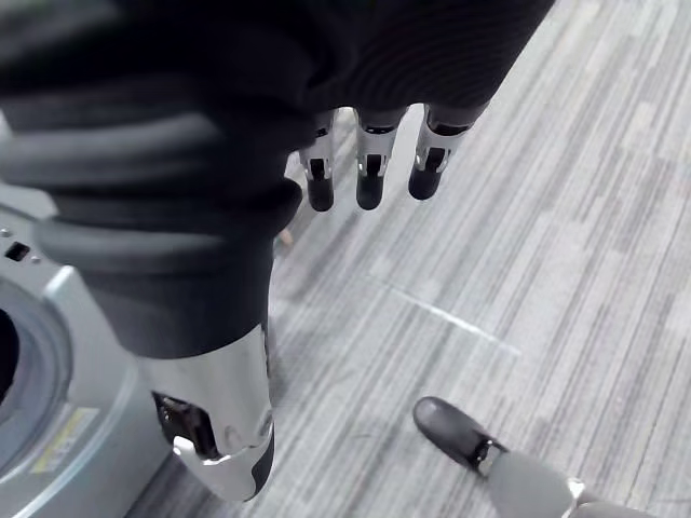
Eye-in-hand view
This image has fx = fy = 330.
quick q: the point at [533, 72] farther from cam than the point at [221, 261]? Answer yes or no.
Yes.

quick q: the point at [495, 153] farther from cam than the point at [366, 373]? Answer yes or no.
Yes.

quick q: the point at [259, 44] farther from cam than the point at [407, 210]? Answer yes or no.
No.

At what distance from the camera does the point at [609, 60] appear, in millimeters?
767

need distance the point at [609, 60] to the point at [221, 261]
(Unit: millimeters)
1099

